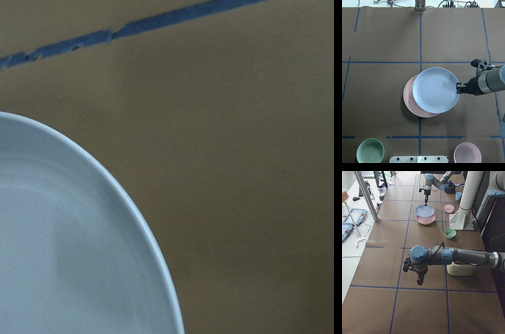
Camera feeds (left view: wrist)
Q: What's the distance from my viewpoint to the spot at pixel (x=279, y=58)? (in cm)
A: 22.6 cm.
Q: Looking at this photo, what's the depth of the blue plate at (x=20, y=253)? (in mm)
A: 187 mm.
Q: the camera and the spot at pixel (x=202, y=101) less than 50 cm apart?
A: Yes.
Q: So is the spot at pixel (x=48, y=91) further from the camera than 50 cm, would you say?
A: No.
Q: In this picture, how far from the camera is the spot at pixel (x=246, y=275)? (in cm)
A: 22.5 cm.
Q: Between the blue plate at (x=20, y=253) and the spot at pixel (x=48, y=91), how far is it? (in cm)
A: 14.3 cm.
